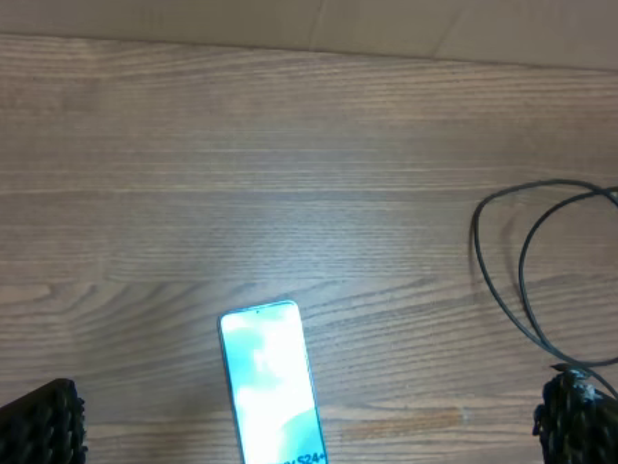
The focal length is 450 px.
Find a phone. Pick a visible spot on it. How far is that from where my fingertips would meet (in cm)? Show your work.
Where the fingertips would meet: at (294, 404), depth ≈ 9.5 cm
Phone: at (262, 332), depth ≈ 42.2 cm
Ahead = object depth − fingertip depth = 42.2 − 9.5 = 32.7 cm
Right of the fingertips ≈ -3.3 cm
Down from the fingertips ≈ 4.8 cm
Straight-line distance = √(ahead² + right² + down²) = √(32.7² + (-3.3)² + 4.8²) = 33.2 cm
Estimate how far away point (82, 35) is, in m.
0.458
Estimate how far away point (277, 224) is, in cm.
45.4
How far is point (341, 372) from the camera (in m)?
0.435
